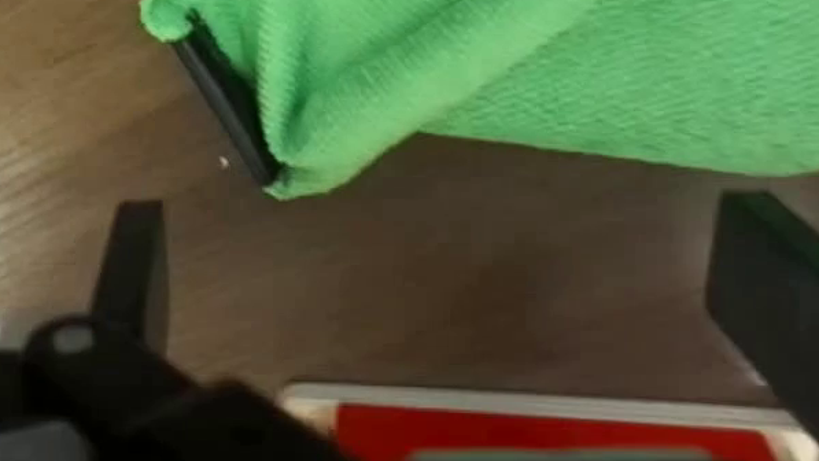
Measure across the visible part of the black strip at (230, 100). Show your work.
Physical size ~ 4.5 cm
Edges: (189, 31), (275, 176)
Size in the image = sqrt((275 - 189)**2 + (176 - 31)**2) = 169 px
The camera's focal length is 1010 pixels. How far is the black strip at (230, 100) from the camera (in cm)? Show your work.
Distance from the camera = focal length * physical size / size in the image = 1010 * 4.5 / 169 = 26.9 cm
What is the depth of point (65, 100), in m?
0.285
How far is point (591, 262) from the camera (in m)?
0.284
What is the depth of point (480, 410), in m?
0.304
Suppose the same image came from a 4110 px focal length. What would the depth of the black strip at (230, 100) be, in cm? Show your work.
Distance from the camera = focal length * physical size / size in the image = 4110 * 4.5 / 169 = 109.4 cm
